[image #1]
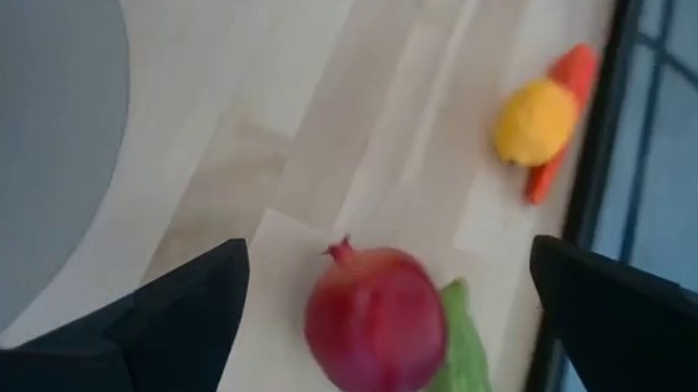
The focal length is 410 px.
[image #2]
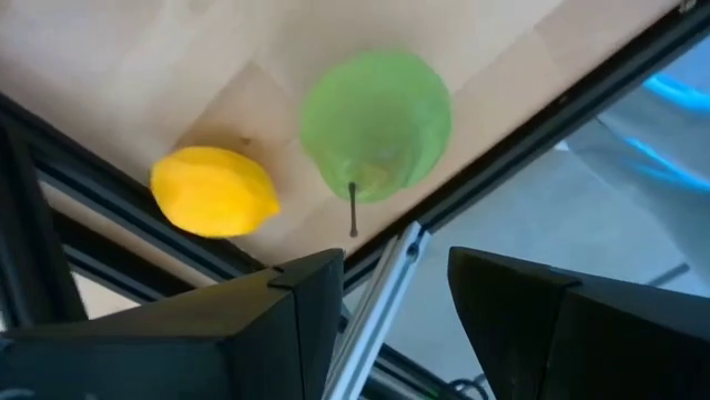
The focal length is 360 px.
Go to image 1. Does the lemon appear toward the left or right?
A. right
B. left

A. right

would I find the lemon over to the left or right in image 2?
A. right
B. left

B. left

